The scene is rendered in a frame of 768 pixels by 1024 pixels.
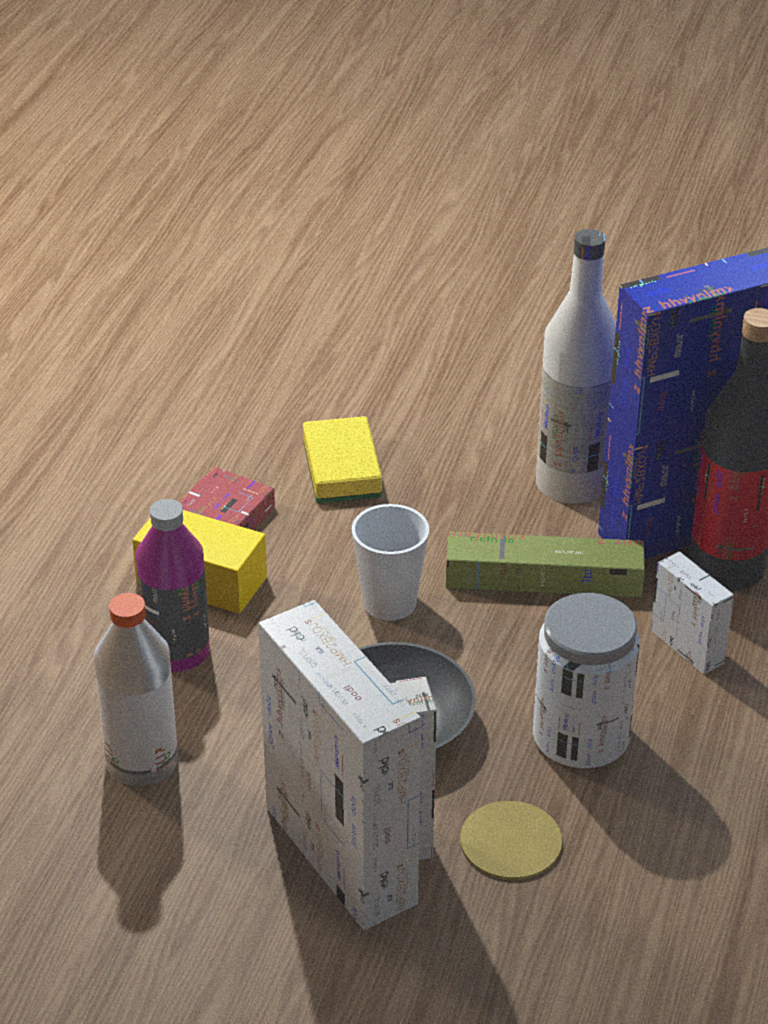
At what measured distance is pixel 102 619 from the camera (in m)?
2.106

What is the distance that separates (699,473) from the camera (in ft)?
6.888

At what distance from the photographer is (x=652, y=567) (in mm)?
2168

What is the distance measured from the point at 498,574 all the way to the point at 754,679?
270 mm

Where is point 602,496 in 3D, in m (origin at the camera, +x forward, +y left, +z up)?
(2.173, -0.220, 0.016)

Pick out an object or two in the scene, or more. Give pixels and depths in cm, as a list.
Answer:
- coaster [511,840]: 188.2 cm
- box [341,762]: 172.0 cm

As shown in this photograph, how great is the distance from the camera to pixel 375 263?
2.595 meters

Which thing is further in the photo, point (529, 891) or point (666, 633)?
point (666, 633)

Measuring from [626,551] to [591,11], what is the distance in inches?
48.71

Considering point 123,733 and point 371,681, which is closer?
point 371,681

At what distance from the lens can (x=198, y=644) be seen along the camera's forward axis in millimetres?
2041

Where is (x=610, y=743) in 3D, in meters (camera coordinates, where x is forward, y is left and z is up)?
(1.935, -0.203, -0.207)

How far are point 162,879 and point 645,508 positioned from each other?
2.023 ft

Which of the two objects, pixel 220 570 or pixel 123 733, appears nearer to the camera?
pixel 123 733

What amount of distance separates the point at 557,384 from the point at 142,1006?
763 millimetres

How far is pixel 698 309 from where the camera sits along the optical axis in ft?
6.557

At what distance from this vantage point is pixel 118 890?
1843mm

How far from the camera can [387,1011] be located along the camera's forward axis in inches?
68.74
